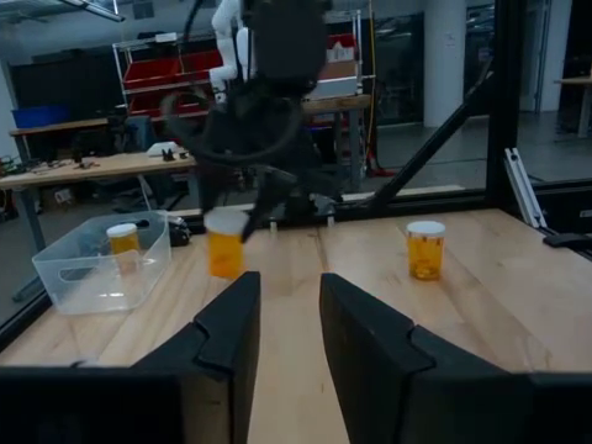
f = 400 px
<question>How do the spot at pixel [391, 107] and the spot at pixel [585, 316] compare, which is closer to the camera? Reply in plain English.</question>
<answer>Should be the spot at pixel [585, 316].</answer>
<question>Given the spot at pixel [35, 233] and the spot at pixel [100, 317], return the one farther from the camera. Reply in plain English.</question>
<answer>the spot at pixel [35, 233]</answer>
<question>For the spot at pixel [558, 84] and the spot at pixel [127, 146], whose distance to the camera is larger? Reply in plain English.</question>
<answer>It's the spot at pixel [558, 84].</answer>
<question>Length of the straight line joining the spot at pixel [391, 107] and the spot at pixel [35, 233], in m? A rough figure will do. Reply in plain English.</question>
<answer>I get 4.1 metres.</answer>
<question>For the log: distance between the spot at pixel [234, 332] and the spot at pixel [127, 146], in m? A rough figure will do. Reply in plain English.</question>
<answer>Approximately 3.2 metres.</answer>
<question>Not the pixel distance, the real one: how far is the spot at pixel [585, 316] from the spot at pixel [100, 317], in m? A rough figure will do. Reply in plain English.</question>
<answer>Estimated: 0.5 metres.</answer>
